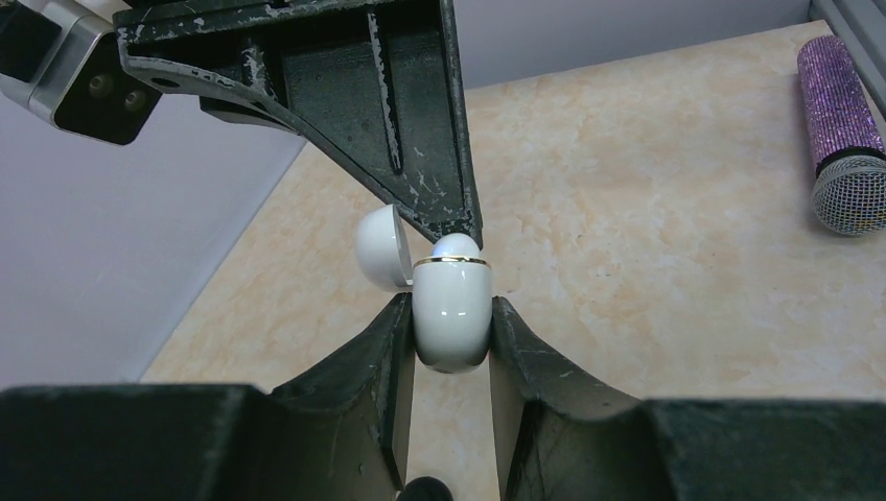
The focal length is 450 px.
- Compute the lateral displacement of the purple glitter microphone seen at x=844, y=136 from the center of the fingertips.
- Right 29.7 cm
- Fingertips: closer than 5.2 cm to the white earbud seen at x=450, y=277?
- Yes
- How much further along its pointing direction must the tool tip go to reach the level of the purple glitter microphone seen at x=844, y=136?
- Around 20.2 cm
